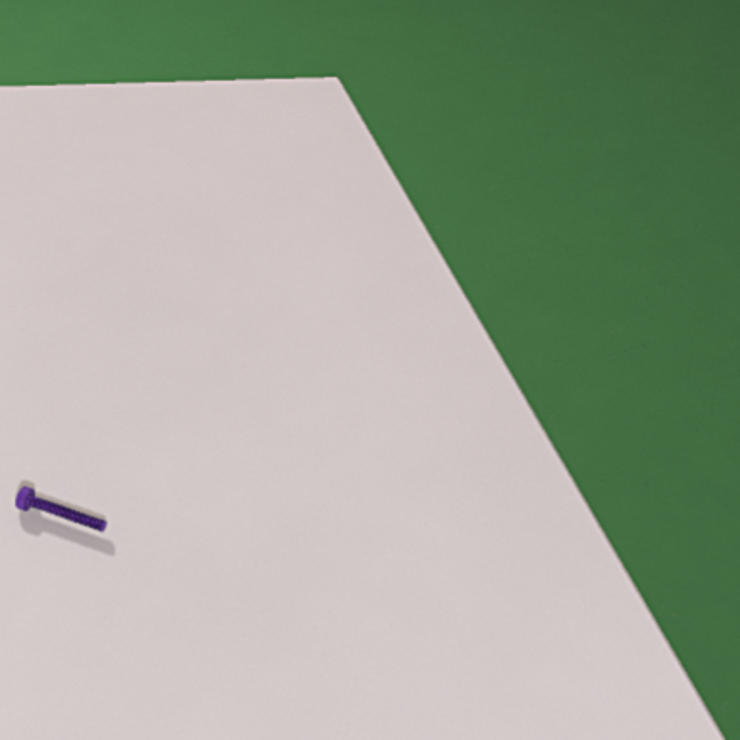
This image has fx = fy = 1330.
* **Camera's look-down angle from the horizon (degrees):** 38
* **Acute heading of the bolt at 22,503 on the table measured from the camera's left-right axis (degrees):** 18
